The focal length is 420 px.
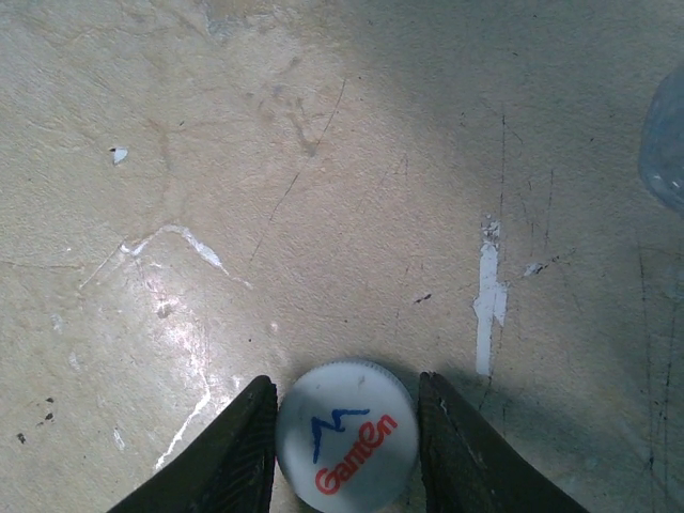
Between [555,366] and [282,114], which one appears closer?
[555,366]

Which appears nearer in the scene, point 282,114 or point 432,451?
point 432,451

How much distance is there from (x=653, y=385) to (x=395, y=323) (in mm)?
60

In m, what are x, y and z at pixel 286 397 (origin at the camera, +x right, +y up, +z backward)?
(-0.012, -0.032, -0.094)

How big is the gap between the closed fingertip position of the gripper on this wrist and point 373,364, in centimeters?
0.9

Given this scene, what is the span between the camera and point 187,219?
115mm

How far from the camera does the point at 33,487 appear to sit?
0.352 ft

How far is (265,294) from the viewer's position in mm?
109

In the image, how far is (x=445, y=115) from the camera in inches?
4.44

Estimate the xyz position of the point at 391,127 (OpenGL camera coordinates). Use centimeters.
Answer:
(1.3, 3.4, -11.4)

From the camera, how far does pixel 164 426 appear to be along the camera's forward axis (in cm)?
10.6

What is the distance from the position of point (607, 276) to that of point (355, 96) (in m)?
0.080

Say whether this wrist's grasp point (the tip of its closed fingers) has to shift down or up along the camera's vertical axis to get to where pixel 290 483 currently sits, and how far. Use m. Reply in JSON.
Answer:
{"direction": "down", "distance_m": 0.017}

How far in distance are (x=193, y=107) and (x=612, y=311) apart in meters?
0.124

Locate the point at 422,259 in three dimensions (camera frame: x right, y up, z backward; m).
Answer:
(0.020, -0.001, -0.106)

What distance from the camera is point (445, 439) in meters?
0.074

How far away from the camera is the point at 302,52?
0.121m

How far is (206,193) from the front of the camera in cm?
11.6

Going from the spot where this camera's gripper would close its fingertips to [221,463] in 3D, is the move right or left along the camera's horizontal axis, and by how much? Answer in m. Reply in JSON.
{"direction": "left", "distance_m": 0.019}

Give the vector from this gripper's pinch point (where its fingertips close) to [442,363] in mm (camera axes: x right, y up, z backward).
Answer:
(23, 6, -5)

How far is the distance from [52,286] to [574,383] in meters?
0.139

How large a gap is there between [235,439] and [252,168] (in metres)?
0.074

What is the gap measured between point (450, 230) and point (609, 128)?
49 millimetres

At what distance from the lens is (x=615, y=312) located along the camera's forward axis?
0.099m
